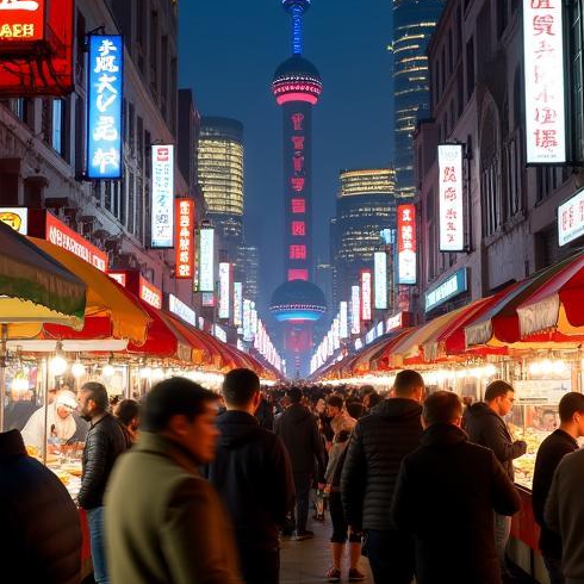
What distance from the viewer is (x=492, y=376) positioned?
21409 mm

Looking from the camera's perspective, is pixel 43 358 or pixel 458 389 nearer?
pixel 43 358

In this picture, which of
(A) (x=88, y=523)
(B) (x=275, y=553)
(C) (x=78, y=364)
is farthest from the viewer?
(C) (x=78, y=364)

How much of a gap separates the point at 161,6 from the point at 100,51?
94.2ft

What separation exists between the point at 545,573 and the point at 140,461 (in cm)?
849

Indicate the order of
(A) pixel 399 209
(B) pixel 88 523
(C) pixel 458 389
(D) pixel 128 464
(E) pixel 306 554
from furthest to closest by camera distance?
(A) pixel 399 209 → (C) pixel 458 389 → (E) pixel 306 554 → (B) pixel 88 523 → (D) pixel 128 464

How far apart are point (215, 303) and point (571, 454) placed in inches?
2836

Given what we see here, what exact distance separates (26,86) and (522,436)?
33.4ft

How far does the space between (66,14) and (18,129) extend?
4.62 metres

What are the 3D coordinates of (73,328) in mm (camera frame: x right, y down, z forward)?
(-2535, 423, 11249)

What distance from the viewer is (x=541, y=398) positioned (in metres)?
16.0

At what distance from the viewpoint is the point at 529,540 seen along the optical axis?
1164 centimetres

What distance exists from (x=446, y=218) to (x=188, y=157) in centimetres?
3718

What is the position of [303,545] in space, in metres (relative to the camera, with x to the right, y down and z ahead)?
(0.19, 4.02, 15.21)

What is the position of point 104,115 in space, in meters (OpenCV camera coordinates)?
(-5.76, -5.45, 29.84)

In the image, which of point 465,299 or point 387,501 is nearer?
point 387,501

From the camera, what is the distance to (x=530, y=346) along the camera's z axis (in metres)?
14.2

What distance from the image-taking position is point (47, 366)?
546 inches

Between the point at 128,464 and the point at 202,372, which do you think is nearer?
the point at 128,464

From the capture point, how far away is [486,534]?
21.4ft

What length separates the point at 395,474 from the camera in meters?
7.63

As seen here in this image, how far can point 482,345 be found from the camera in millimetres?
11278

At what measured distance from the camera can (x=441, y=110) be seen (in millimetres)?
55416
